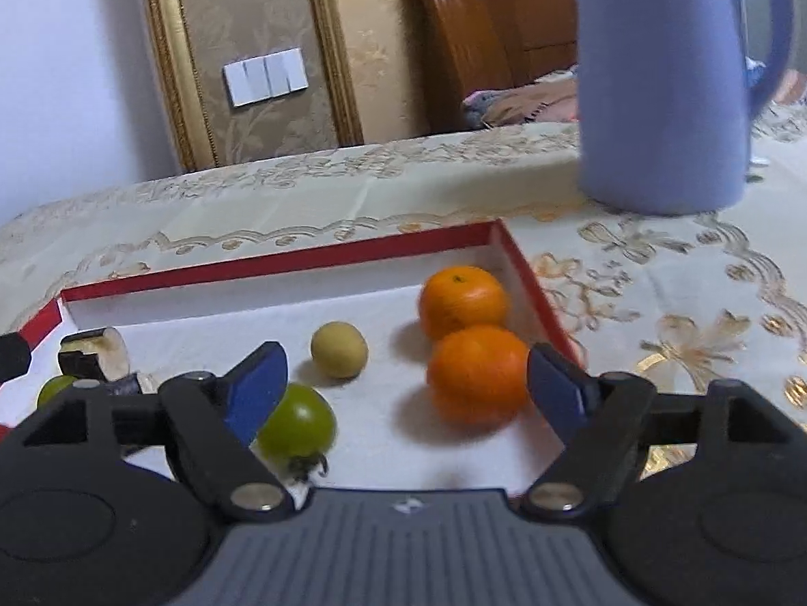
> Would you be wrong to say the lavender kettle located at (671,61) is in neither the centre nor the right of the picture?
yes
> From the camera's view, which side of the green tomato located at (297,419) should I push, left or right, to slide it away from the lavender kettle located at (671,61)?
right
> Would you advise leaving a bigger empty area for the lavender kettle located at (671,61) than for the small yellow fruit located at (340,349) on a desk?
yes
